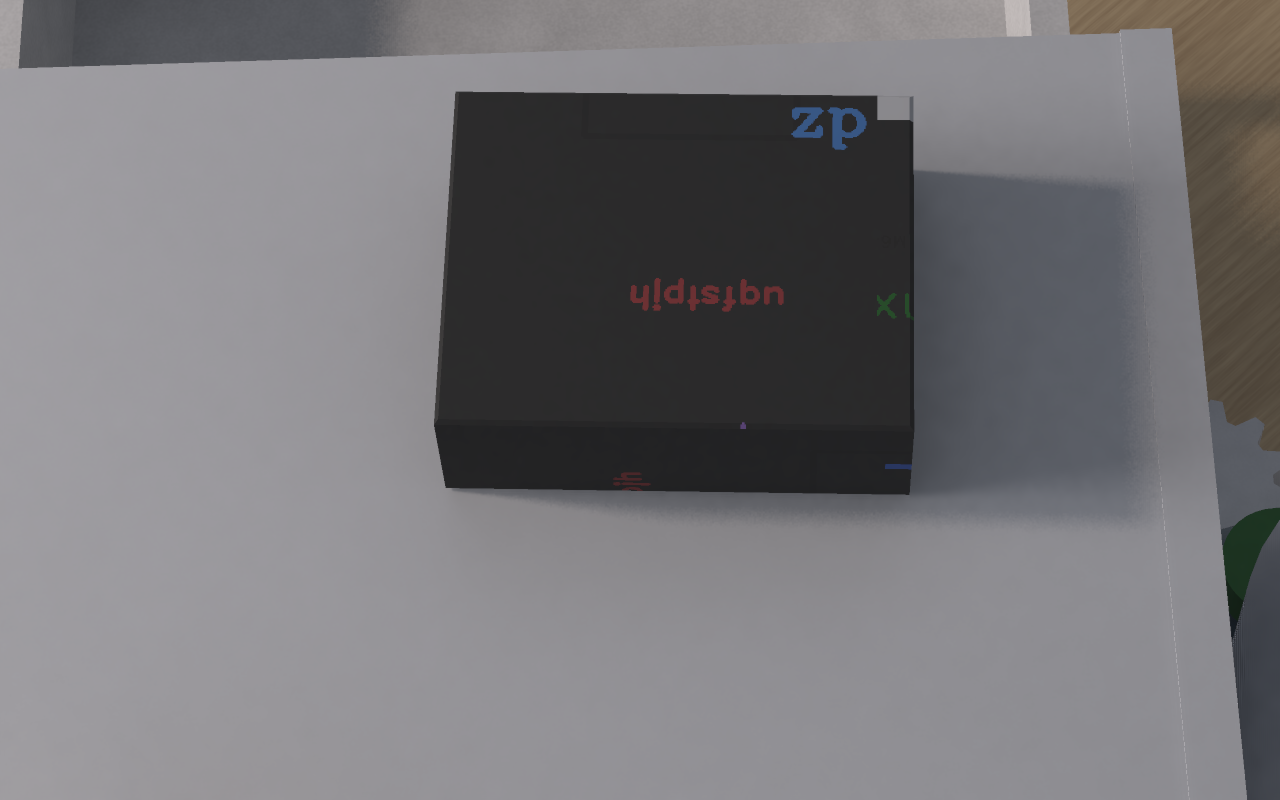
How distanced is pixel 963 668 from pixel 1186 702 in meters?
0.041

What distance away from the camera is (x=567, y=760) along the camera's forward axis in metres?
0.669

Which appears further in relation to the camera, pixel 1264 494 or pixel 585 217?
pixel 1264 494

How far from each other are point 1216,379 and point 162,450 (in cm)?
46.0

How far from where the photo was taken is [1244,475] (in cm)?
103.8

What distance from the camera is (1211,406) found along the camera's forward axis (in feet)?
3.439

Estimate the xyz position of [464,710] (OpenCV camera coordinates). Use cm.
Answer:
(-3.2, 5.7, 67.4)

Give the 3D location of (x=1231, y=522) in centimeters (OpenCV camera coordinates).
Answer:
(16.7, 3.5, 103.1)

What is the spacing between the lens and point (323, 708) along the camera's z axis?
0.675 m

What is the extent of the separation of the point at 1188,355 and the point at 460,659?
0.497 ft

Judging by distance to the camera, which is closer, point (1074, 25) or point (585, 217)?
point (585, 217)

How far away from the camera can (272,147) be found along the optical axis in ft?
2.397

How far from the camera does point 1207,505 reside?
0.687 meters

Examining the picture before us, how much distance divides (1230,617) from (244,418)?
0.333 meters

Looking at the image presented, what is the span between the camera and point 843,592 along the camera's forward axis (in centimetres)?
68.2

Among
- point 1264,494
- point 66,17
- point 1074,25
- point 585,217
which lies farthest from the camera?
point 1074,25

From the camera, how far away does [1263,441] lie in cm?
106.9

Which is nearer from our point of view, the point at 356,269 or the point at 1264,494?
the point at 356,269

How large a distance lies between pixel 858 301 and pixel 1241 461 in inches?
15.22

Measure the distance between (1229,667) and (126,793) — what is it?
0.204m

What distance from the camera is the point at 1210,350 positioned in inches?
42.65

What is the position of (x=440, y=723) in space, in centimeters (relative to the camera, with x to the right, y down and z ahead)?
(-3.7, 6.0, 67.3)

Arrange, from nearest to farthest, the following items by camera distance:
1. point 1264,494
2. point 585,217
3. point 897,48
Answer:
point 585,217 → point 897,48 → point 1264,494
